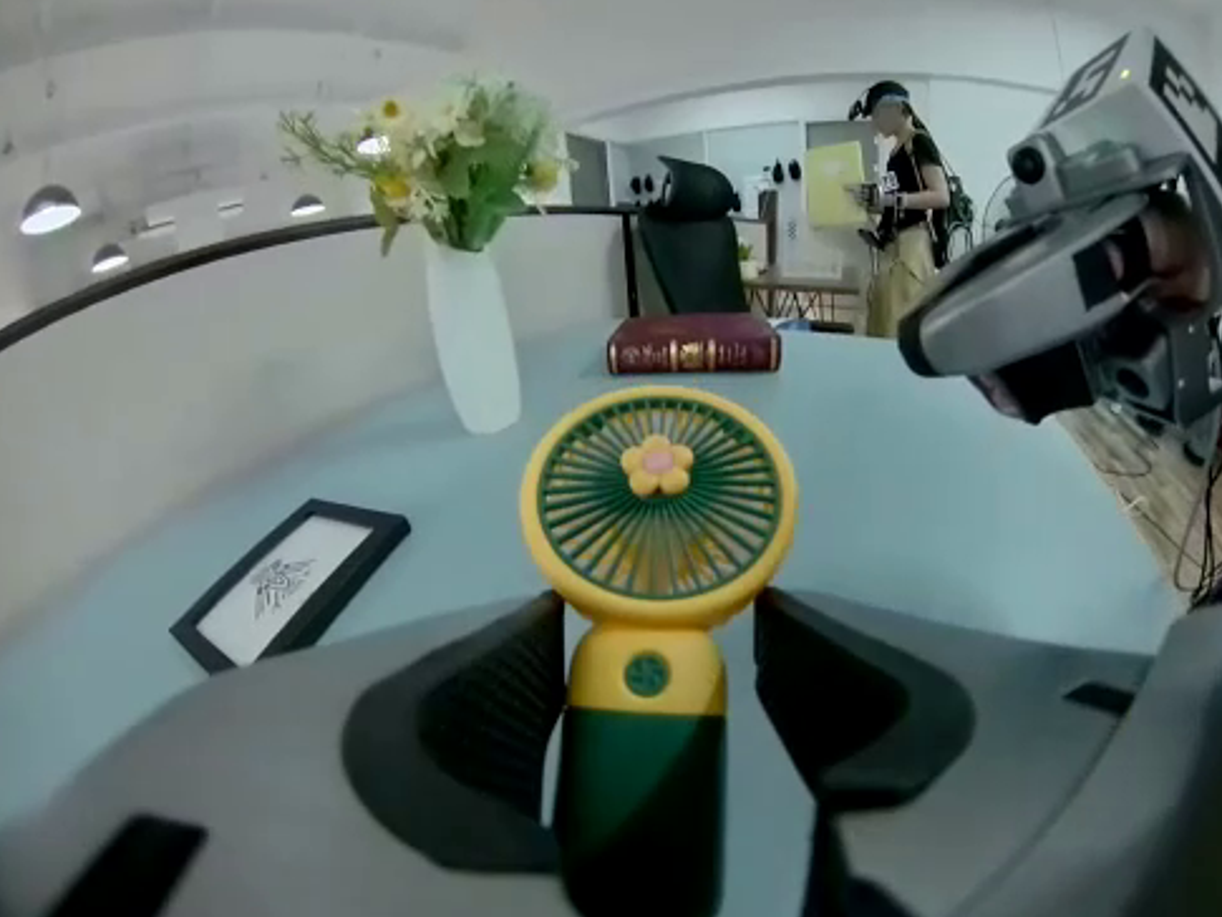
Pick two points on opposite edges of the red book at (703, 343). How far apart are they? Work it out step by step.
True span ≈ 21.8 cm
Opposite edges: (608, 345), (779, 342)
Span in the image = √((779 - 608)² + (345 - 342)²) = 171 px
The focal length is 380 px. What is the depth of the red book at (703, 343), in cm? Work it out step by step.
Distance = focal length · true span / span in the image = 380 · 21.8 / 171 = 48.4 cm
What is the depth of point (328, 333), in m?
0.398
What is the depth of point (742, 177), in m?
4.197
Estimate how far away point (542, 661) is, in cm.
7.5
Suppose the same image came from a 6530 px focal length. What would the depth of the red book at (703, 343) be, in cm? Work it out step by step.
Distance = focal length · true span / span in the image = 6530 · 21.8 / 171 = 832.5 cm
